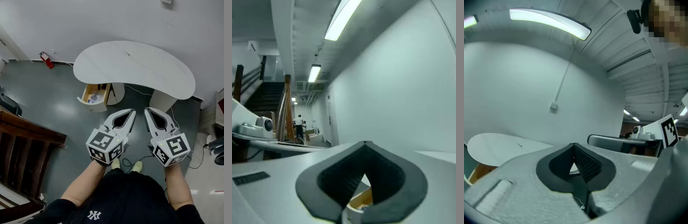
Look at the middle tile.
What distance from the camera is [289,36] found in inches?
53.48

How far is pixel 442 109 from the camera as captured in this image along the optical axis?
2.247 ft

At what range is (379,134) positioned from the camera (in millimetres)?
1541

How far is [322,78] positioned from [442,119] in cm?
363.6

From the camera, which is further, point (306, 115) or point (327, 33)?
point (306, 115)

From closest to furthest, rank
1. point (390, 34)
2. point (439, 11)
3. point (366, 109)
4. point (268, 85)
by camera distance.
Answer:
1. point (439, 11)
2. point (390, 34)
3. point (366, 109)
4. point (268, 85)

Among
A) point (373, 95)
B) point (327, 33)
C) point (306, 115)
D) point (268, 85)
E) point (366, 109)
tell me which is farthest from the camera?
point (306, 115)

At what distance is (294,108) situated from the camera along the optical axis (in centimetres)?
583.4

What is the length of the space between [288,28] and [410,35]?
1556 mm

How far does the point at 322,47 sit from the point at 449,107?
7.685 feet

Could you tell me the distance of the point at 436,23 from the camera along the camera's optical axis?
524mm

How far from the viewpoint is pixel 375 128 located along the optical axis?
1616mm

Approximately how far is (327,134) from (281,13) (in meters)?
4.446

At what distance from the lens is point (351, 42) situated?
192.0 cm

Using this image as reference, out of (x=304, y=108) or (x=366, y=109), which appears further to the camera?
(x=304, y=108)

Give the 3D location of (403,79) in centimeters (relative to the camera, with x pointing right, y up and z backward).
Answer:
(62.0, 33.4, -100.3)

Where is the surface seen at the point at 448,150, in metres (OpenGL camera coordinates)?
(0.858, -0.380, -0.675)

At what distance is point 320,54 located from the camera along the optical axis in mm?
2344

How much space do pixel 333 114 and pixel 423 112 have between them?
2.818m

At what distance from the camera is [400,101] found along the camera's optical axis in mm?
1096

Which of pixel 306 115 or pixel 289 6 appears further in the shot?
pixel 306 115

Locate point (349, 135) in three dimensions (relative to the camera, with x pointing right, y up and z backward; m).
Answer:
(0.116, -0.563, -2.585)

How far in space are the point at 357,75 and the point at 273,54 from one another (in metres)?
5.647
